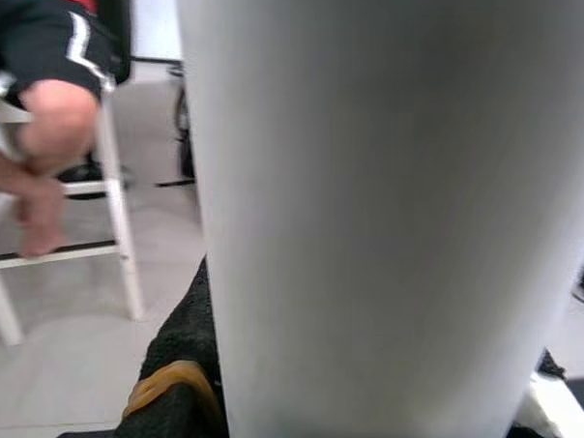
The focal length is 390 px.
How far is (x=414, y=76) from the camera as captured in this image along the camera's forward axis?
39 mm

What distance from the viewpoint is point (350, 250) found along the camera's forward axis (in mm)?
45

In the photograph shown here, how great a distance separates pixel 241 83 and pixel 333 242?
0.021 meters

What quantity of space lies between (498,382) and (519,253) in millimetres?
19

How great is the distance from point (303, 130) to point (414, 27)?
0.59 inches

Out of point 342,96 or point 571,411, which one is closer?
point 342,96

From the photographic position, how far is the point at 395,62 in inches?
1.50

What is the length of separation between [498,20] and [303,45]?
1.9 cm

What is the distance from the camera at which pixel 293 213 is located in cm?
4.8

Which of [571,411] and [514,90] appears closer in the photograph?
[514,90]

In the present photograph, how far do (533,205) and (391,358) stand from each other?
1.03 inches

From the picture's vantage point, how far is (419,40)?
37 millimetres

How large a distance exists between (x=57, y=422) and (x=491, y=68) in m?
1.050

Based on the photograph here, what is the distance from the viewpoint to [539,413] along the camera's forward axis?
0.199 feet

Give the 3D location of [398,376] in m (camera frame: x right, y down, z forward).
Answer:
(0.015, 0.023, 0.056)

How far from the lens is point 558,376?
0.225ft

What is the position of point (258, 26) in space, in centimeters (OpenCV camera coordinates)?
(-0.3, -1.9, 3.8)

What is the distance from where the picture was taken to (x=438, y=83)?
39 millimetres

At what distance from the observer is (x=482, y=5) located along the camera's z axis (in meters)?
0.037

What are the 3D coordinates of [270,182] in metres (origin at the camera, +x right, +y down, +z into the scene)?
(-0.003, -0.004, 0.047)
